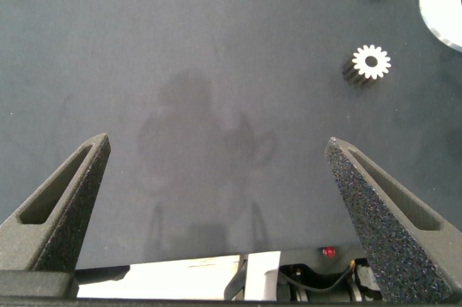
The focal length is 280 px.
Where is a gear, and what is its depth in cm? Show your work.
Position in the image: (365, 68)
Endpoints: (352, 54), (380, 78)
Apparent size = sqrt((380 - 352)^2 + (78 - 54)^2) = 37 px
True size: about 4.0 cm
Depth = focal length * true size / apparent size = 280 * 4.0 / 37 = 30.3 cm
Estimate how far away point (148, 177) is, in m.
0.324
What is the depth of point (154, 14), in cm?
36.4
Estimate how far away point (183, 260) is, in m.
0.306
